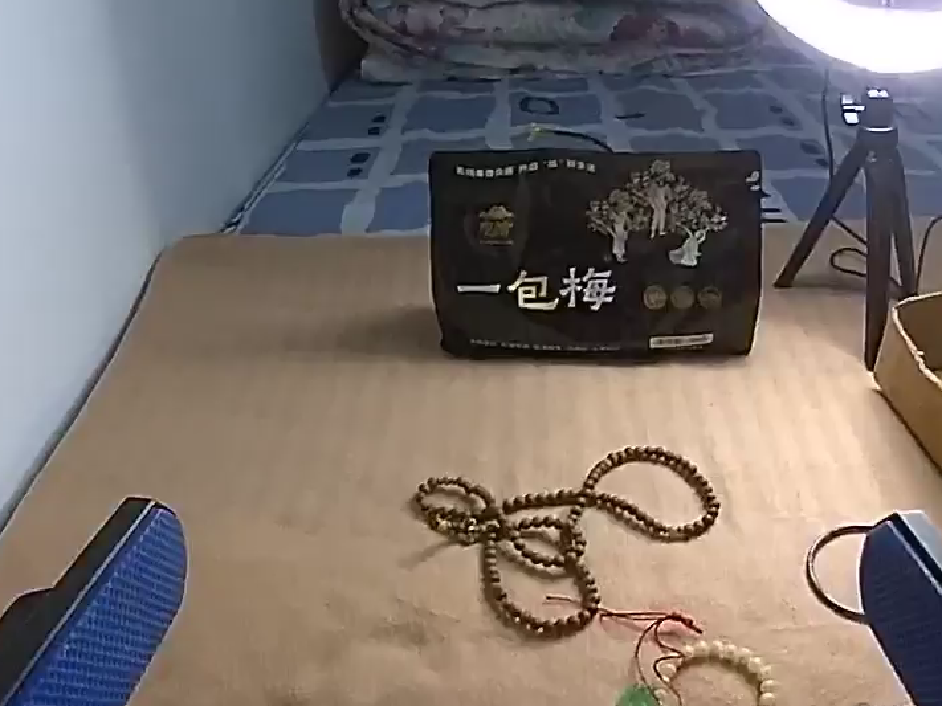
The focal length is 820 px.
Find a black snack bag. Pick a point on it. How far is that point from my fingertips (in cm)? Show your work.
Where the fingertips would meet: pixel (512, 493), depth ~ 13.1 cm
Black snack bag: pixel (603, 253), depth ~ 58.2 cm
Forward = object depth - fingertip depth = 58.2 - 13.1 = 45.1 cm
Right of the fingertips ~ 6.4 cm
Down from the fingertips ~ -5.4 cm
Straight-line distance = sqrt(forward**2 + right**2 + down**2) = sqrt(45.1**2 + 6.4**2 + (-5.4)**2) = 45.9 cm
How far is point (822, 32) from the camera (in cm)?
52.3
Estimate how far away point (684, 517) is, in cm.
45.4
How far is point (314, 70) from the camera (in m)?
1.252
